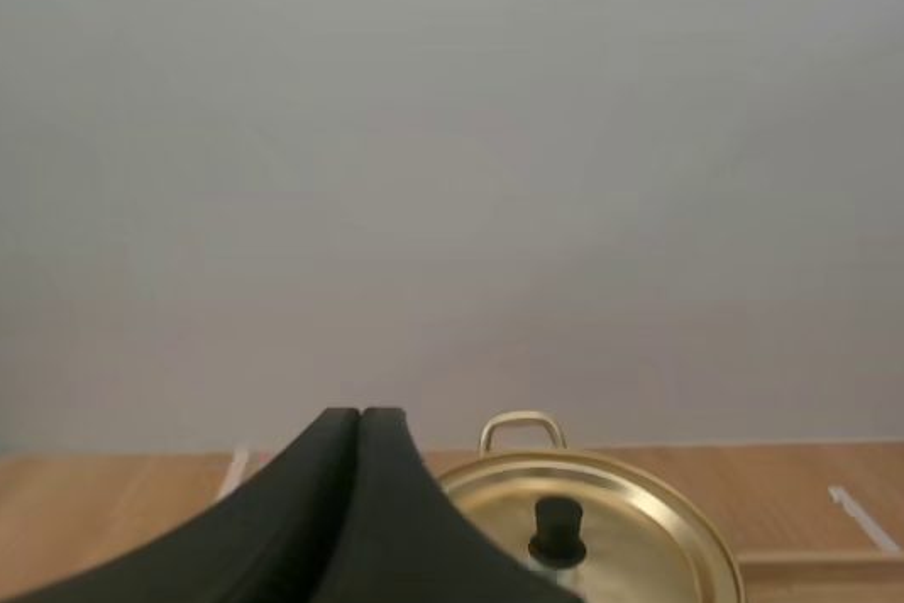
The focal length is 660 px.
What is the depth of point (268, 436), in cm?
53.2
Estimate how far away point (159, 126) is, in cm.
44.2
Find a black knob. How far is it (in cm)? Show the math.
Location: (559, 547)
Edges: (556, 497), (556, 568)
Apparent size = 568 - 497 = 71 px
Real size ≈ 3.2 cm
Distance = focal length * real size / apparent size = 660 * 3.2 / 71 = 29.7 cm
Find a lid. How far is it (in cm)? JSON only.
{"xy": [655, 576], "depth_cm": 30.6}
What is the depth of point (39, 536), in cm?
44.0
